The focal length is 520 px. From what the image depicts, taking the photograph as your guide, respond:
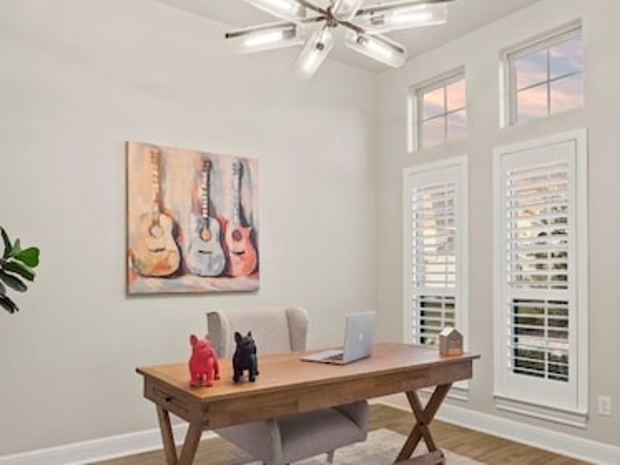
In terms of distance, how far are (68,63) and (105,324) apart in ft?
5.53

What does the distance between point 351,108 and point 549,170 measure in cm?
189

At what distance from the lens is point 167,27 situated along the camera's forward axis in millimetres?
3779

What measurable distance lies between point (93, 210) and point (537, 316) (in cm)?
314

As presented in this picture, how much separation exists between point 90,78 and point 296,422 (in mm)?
2540

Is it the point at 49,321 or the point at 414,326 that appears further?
the point at 414,326

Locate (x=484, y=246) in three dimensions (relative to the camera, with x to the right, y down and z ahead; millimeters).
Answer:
(1356, 120, 4115)

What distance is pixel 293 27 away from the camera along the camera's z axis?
2441 millimetres

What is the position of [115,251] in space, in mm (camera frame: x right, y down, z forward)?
(-1300, 132, 3425)

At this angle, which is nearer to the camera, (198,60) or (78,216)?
(78,216)

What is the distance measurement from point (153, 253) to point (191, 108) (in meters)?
1.10

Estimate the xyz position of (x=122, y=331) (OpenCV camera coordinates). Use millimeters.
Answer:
(-1268, 669, 3422)

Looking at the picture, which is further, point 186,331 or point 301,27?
point 186,331

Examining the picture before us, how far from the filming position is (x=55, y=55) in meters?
3.29

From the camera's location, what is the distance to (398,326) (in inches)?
186

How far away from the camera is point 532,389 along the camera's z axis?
371cm

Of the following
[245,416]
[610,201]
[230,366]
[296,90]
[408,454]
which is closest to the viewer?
[245,416]

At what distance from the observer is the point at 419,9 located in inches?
92.8

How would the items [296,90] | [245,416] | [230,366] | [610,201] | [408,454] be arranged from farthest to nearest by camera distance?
[296,90] → [610,201] → [408,454] → [230,366] → [245,416]

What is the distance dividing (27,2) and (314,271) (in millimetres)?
2788

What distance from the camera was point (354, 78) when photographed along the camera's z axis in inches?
196

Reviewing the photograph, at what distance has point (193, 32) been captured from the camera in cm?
390

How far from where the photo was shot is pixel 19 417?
3000 mm
